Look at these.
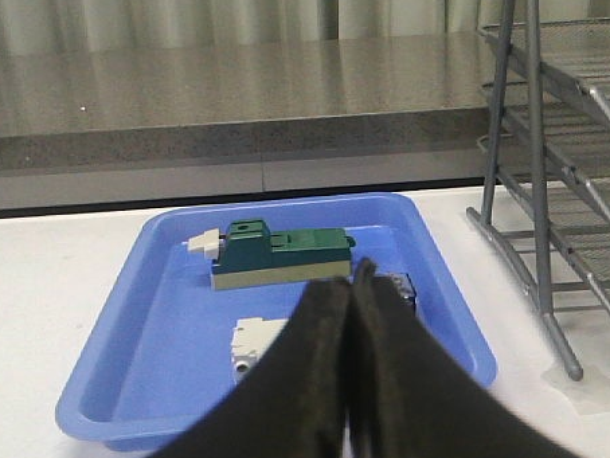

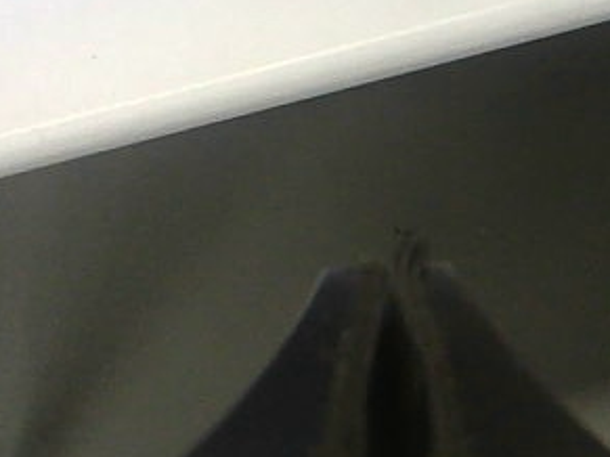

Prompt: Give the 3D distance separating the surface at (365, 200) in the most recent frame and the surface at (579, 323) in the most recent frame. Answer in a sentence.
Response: distance from the surface at (365, 200) in the most recent frame to the surface at (579, 323) in the most recent frame is roughly 11 inches

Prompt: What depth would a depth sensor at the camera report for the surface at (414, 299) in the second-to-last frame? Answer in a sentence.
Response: The depth of the surface at (414, 299) in the second-to-last frame is 19 inches.

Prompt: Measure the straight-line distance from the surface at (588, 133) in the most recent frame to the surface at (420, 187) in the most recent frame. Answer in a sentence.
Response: Going straight from the surface at (588, 133) in the most recent frame to the surface at (420, 187) in the most recent frame covers 8 inches.

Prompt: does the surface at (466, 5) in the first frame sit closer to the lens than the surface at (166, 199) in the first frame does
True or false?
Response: False.

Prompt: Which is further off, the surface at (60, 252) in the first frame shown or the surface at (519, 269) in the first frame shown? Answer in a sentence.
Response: Comparing the surface at (60, 252) in the first frame shown with the surface at (519, 269) in the first frame shown, the object at greater depth is the surface at (60, 252) in the first frame shown.

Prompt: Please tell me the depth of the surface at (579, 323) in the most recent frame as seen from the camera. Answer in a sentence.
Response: The distance between the camera and the surface at (579, 323) in the most recent frame comes out to 44 inches.

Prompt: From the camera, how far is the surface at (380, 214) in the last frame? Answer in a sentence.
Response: The surface at (380, 214) in the last frame appears at a camera distance of 47 inches.

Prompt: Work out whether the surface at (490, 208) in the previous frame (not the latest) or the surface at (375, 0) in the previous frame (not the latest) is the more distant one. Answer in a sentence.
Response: Given the surface at (490, 208) in the previous frame (not the latest) and the surface at (375, 0) in the previous frame (not the latest), the farther one from the lens is the surface at (375, 0) in the previous frame (not the latest).

